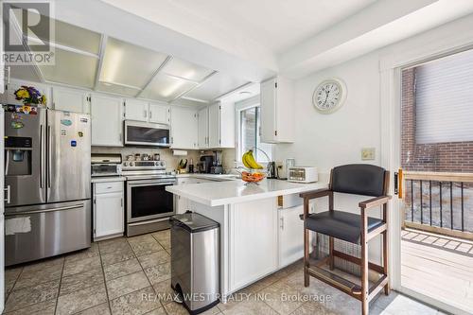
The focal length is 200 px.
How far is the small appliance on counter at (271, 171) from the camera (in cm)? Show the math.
Edges: (271, 161), (272, 178)
True size ≈ 24.2 cm
Size in the image = √((272 - 271)² + (178 - 161)²) = 17 px
Distance = focal length × true size / size in the image = 200 × 24.2 / 17 = 284.7 cm
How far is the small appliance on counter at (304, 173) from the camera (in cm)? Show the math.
Edges: (288, 174), (318, 174)
True size ≈ 33.0 cm
Size in the image = 318 - 288 = 30 px
Distance = focal length × true size / size in the image = 200 × 33.0 / 30 = 220.0 cm
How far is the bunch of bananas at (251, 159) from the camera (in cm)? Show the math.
Edges: (249, 149), (261, 169)
True size ≈ 26.1 cm
Size in the image = √((261 - 249)² + (169 - 149)²) = 23 px
Distance = focal length × true size / size in the image = 200 × 26.1 / 23 = 227.0 cm
